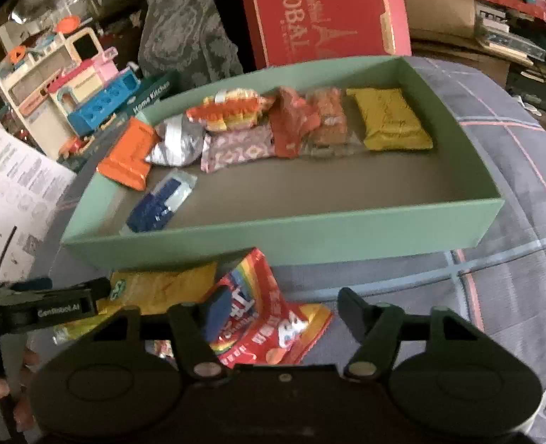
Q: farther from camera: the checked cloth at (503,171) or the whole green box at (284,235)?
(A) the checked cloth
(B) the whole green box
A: A
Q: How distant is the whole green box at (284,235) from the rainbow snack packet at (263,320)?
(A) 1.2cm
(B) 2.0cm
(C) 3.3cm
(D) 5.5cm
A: D
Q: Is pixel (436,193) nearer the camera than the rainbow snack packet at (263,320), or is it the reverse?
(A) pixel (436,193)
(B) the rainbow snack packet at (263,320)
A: B
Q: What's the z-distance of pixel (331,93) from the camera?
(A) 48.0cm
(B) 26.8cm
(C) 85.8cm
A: B
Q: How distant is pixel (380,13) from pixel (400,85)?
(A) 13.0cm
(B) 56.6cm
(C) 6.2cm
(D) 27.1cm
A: D
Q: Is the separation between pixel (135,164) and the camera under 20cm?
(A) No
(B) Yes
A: A
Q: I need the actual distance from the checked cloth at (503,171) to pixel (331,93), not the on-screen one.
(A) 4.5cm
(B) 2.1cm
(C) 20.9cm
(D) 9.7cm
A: C
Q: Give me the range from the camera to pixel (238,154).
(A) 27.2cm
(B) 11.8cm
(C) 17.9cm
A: A
